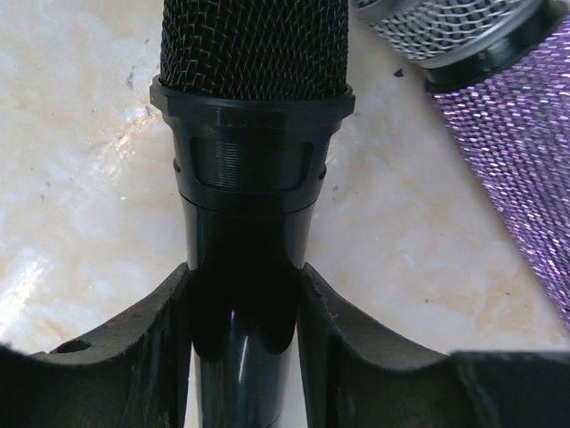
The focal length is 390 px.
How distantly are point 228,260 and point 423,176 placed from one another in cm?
9.7

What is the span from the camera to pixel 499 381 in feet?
0.11

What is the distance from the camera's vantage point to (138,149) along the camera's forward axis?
0.14 m

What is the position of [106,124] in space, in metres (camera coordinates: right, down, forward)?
(-0.065, -0.033, 0.137)

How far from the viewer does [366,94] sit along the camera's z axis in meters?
0.15

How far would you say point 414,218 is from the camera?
0.553 feet

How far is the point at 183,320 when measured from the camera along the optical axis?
4.03 inches

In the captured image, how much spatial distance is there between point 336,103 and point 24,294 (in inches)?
6.10

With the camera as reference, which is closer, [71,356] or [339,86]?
[71,356]

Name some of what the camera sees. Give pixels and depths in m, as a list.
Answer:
- purple glitter microphone (543, 169): 0.125 m

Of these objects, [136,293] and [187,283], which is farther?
[136,293]

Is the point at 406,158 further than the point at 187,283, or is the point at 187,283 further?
the point at 406,158

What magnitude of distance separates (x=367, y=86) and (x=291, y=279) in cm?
7.8

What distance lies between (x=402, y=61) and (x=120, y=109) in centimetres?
10.4

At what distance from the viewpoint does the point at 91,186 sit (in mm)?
145

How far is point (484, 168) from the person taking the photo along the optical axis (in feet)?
0.44

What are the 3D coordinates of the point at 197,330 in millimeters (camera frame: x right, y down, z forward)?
(-28, 37, 121)

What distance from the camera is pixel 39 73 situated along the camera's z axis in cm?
12.7
